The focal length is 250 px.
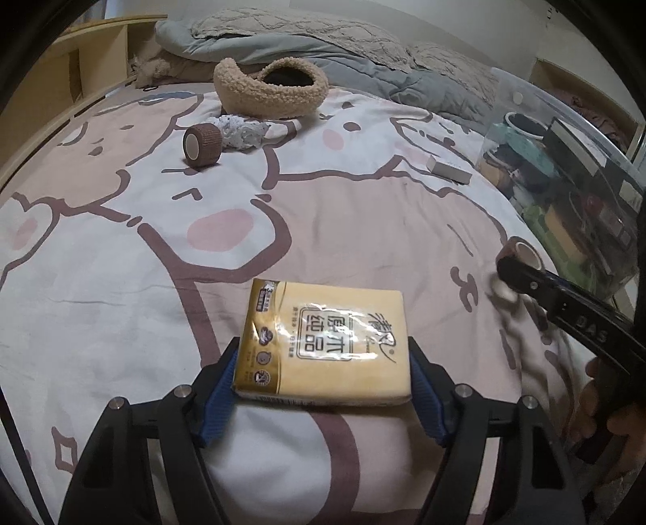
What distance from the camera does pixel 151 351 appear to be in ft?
0.326

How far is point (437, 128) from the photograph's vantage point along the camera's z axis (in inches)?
14.48

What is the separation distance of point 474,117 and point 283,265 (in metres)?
0.878

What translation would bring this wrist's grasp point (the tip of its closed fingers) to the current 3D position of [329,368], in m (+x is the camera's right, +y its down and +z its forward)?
(0.004, 0.001, -0.038)

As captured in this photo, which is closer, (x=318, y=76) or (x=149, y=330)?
(x=149, y=330)

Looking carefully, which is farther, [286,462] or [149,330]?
[149,330]

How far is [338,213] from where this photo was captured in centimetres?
18.5

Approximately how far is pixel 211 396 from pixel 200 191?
17.4 centimetres

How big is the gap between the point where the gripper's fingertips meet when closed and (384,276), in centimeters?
5.9

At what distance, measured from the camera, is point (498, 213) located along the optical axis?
0.828 feet

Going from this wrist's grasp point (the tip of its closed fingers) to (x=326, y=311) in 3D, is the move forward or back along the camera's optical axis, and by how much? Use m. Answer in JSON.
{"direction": "back", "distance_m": 0.025}

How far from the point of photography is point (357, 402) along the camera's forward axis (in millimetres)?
89

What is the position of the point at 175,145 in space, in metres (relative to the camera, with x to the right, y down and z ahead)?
(-0.180, -0.164, 0.238)

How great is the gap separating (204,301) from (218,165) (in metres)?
0.164

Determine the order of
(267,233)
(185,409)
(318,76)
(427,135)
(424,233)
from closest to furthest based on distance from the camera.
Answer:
(185,409)
(267,233)
(424,233)
(318,76)
(427,135)

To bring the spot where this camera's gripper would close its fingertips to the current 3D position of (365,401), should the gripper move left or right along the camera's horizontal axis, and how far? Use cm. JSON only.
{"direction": "right", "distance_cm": 1.8}

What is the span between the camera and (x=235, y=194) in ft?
0.617

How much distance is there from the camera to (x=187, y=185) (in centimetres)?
19.1

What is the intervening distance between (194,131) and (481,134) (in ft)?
2.851

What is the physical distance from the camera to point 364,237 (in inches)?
6.83

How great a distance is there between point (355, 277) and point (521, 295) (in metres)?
0.164

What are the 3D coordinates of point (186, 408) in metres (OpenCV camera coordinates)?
(-0.045, 0.044, 0.065)

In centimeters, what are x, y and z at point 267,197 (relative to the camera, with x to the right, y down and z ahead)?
(-4.2, -6.4, 18.8)

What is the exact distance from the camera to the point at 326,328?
10.1cm

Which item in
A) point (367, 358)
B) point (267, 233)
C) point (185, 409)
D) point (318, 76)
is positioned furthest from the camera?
point (318, 76)

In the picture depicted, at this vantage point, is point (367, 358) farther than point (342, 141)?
No

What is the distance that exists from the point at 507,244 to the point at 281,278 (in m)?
0.169
